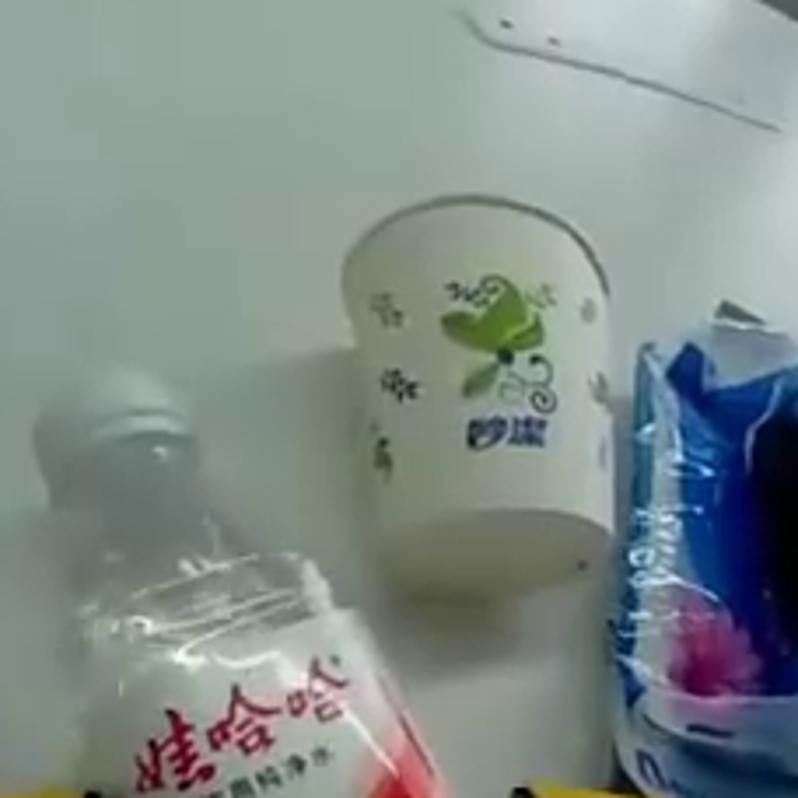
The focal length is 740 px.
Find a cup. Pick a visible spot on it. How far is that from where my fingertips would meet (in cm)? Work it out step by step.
Where the fingertips would meet: pixel (296, 758), depth ~ 12.4 cm
Cup: pixel (477, 295), depth ~ 15.6 cm
Ahead = object depth - fingertip depth = 15.6 - 12.4 = 3.2 cm
Right of the fingertips ~ 3.9 cm
Down from the fingertips ~ -8.9 cm
Total distance = sqrt(ahead**2 + right**2 + down**2) = sqrt(3.2**2 + 3.9**2 + (-8.9)**2) = 10.2 cm
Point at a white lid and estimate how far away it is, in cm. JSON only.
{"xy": [113, 407], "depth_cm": 13.5}
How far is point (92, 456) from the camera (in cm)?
13.2
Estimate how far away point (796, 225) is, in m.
0.366
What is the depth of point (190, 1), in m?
0.344
